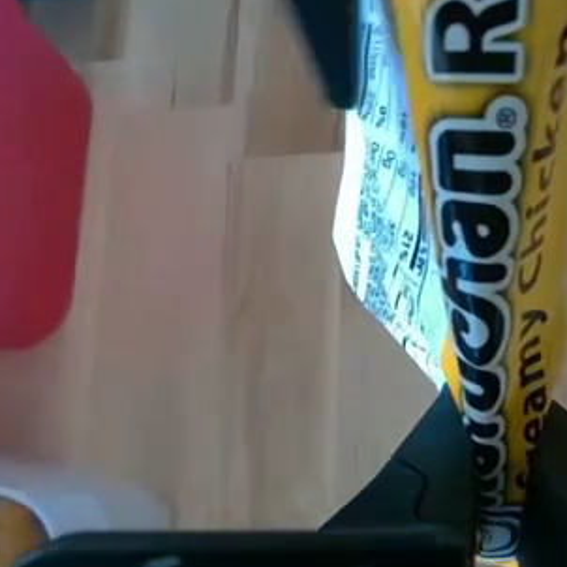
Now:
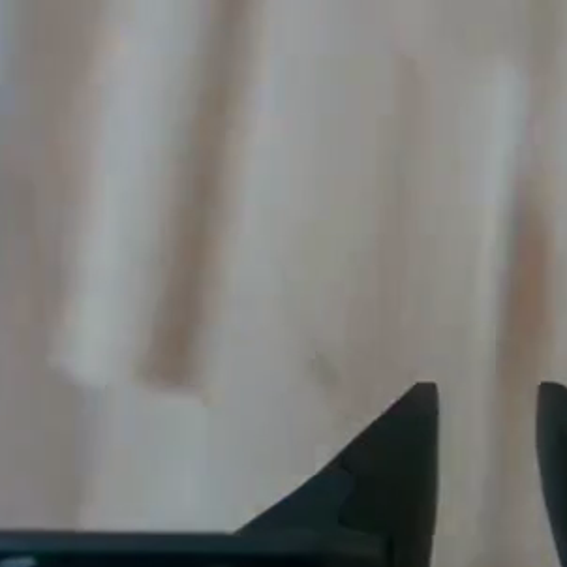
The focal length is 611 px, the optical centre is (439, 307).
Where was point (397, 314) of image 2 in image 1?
out of view
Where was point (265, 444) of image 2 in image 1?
out of view
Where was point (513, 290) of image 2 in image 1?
out of view
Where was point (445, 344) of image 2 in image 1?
out of view
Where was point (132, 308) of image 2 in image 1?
out of view
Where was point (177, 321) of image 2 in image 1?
out of view
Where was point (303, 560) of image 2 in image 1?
on the gripper
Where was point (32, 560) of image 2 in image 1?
on the gripper
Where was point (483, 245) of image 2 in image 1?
out of view
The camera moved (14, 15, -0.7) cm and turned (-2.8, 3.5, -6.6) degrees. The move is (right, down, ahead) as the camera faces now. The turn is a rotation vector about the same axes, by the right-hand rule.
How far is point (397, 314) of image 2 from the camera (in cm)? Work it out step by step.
Same point in image 1: out of view, so can't triangulate
Depth by eye ≈ 18.6 cm
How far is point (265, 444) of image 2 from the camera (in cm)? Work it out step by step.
Same point in image 1: out of view, so can't triangulate
Depth by eye ≈ 18.2 cm
